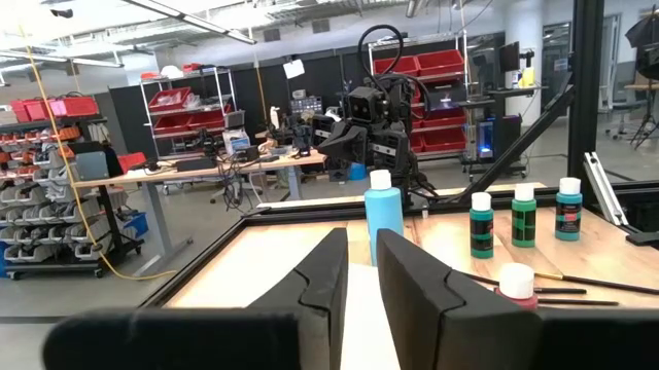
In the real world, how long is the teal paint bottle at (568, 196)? 10.0 cm
